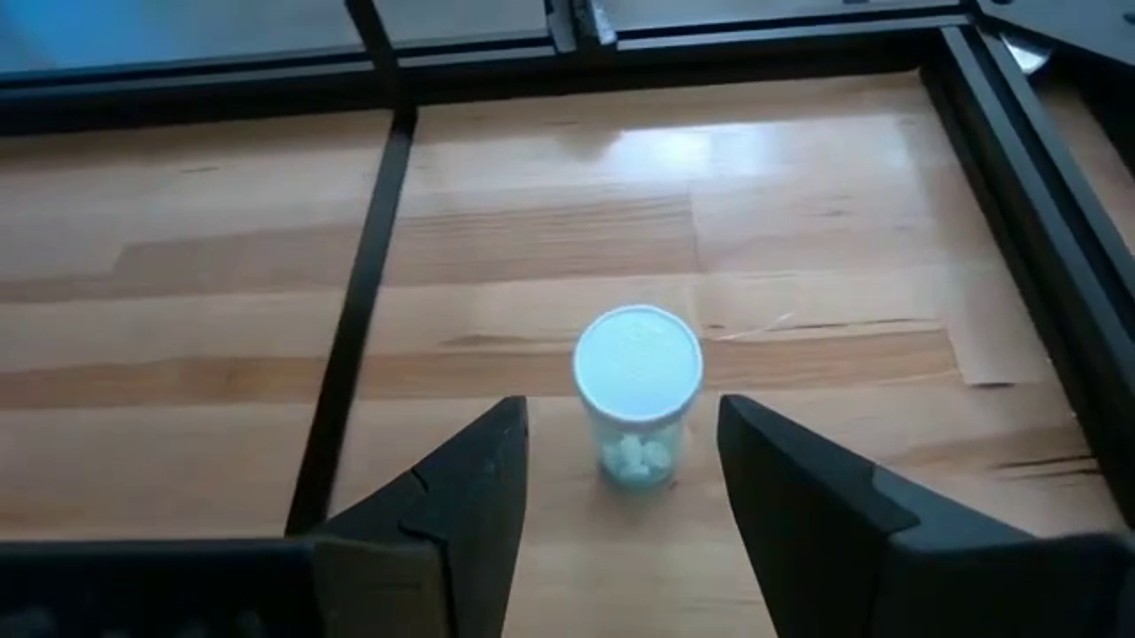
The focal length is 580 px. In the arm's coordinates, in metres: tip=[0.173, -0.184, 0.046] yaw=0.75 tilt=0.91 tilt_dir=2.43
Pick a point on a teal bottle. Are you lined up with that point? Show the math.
Teal bottle: at (637, 394)
Where the gripper would land if it went straight down: (636, 423)
Offset right in the image ≈ 0.001 m
Offset up in the image ≈ 0.006 m
Image right, in the arm's axes = (cos(yaw), sin(yaw)) = (cos(0.75), sin(0.75)) = (0.732, 0.682)
Image up, in the arm's axes = (-sin(yaw), cos(yaw)) = (-0.682, 0.732)
Move = offset right * image right + offset up * image up = 0.001 * (0.732, 0.682) + 0.006 * (-0.682, 0.732) = (-0.003, 0.005) m
New position = tip + move = (0.173, -0.184) + (-0.003, 0.005) = (0.170, -0.179) m
Distance to move = sqrt((-0.003)^2 + 0.005^2) = 0.006 m
Lined up (within 0.02 m)? 0.006 < 0.02, so yes
